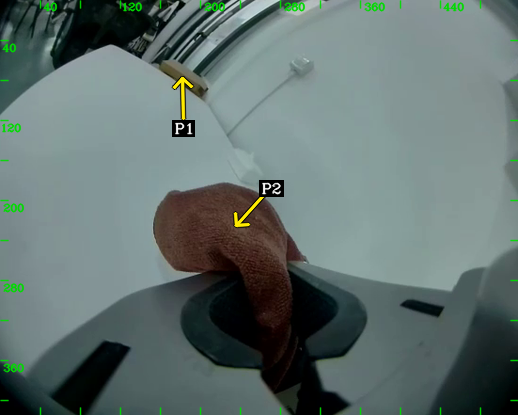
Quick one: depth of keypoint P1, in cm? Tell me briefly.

Somewhere near 54.9 centimeters.

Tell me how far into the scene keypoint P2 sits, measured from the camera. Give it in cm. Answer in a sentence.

Keypoint P2 sits about 7.0 centimeters away.

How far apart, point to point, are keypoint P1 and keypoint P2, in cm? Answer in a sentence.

I get 95.5 centimeters.

